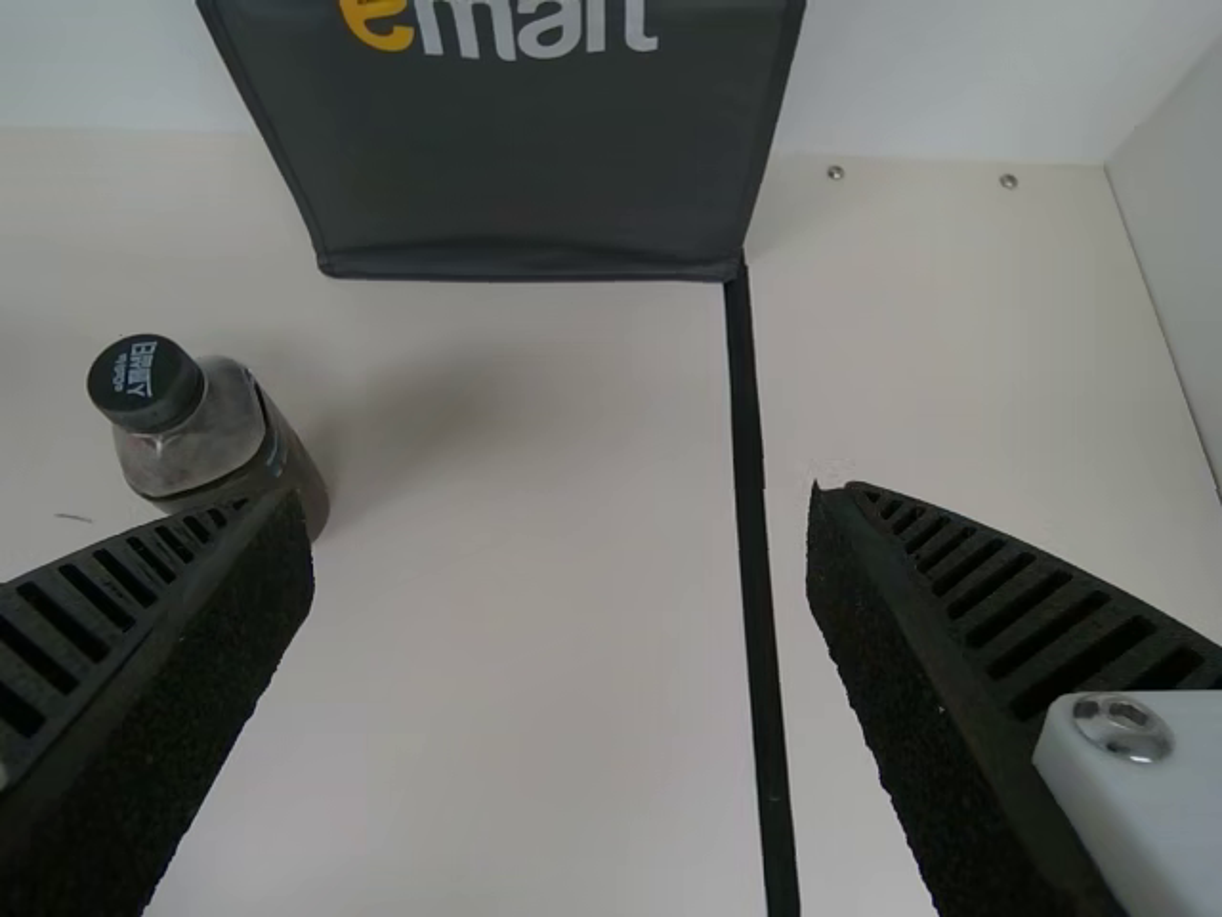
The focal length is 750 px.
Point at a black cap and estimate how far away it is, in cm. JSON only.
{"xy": [146, 383], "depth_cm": 30.1}
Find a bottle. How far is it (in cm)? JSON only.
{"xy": [201, 434], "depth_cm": 32.5}
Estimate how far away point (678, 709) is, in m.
0.41
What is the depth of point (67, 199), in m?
0.55
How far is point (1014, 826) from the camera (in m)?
0.06
